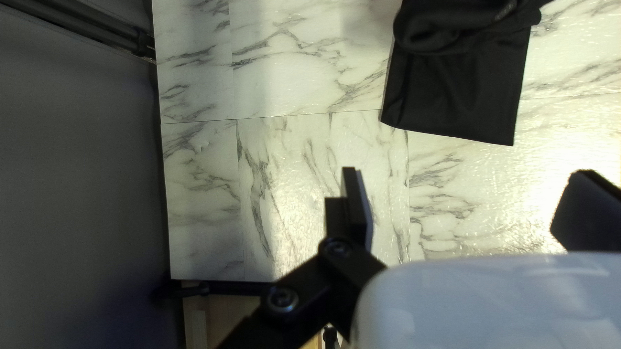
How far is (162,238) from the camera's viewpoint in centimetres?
70.4

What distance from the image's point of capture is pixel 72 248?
51.1 cm

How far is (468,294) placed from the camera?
0.227 ft

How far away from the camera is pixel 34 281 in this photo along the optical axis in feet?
1.499

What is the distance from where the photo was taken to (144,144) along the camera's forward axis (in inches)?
25.96

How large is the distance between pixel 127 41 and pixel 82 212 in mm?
313

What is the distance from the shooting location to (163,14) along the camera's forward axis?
65.9 centimetres

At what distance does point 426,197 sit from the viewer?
58.9cm

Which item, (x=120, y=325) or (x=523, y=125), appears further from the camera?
(x=120, y=325)

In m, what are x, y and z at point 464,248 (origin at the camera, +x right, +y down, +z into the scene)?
(0.254, 0.109, 0.582)

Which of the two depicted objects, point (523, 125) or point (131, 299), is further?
point (131, 299)

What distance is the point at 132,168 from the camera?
2.059ft

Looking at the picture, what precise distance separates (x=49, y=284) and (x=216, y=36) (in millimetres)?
477

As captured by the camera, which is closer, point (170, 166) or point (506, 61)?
point (506, 61)

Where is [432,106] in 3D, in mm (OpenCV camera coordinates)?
(194, -123, 563)

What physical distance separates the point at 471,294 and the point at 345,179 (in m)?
0.066

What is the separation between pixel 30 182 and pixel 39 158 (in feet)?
0.111
